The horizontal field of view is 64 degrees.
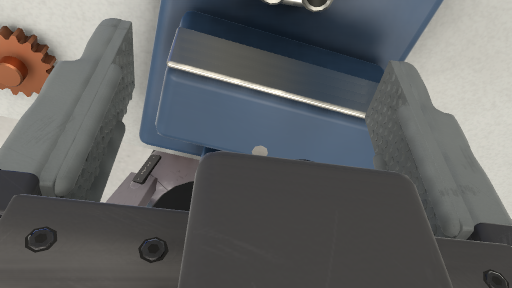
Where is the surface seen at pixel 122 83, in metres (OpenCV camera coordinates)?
(-0.044, -0.020, 0.137)

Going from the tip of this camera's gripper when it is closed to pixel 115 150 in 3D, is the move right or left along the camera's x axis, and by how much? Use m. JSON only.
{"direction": "left", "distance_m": 0.045}

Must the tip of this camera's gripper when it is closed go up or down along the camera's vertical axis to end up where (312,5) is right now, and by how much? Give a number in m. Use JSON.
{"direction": "up", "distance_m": 0.041}

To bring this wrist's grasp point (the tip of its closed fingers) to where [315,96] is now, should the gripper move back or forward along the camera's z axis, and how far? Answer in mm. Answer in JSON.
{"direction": "forward", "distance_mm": 47}

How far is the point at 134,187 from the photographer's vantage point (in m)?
0.762

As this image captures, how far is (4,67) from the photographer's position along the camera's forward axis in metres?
0.302

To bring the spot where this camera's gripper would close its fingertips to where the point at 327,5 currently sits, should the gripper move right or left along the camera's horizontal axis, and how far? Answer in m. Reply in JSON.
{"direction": "right", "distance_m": 0.034}

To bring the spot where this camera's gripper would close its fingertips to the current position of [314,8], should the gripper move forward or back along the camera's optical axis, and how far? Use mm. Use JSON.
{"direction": "forward", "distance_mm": 47}

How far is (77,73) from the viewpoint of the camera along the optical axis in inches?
4.48

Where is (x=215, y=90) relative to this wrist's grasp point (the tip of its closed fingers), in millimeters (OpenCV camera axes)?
(-20, 1, 42)

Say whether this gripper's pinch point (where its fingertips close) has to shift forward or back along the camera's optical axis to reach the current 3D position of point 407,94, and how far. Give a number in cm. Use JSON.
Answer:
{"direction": "back", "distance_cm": 2.0}

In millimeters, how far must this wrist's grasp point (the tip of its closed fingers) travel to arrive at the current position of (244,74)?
43

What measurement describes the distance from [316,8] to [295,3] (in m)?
0.021

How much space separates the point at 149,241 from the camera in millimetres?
69

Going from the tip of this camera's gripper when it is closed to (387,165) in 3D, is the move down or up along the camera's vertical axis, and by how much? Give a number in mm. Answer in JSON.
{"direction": "down", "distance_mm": 34}

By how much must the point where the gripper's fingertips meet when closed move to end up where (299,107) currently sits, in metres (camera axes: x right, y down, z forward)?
(0.021, 0.009, 0.049)

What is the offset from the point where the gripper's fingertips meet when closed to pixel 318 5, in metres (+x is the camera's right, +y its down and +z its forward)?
(0.030, -0.042, 0.048)

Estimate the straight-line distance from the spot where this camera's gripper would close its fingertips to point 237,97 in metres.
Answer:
0.045
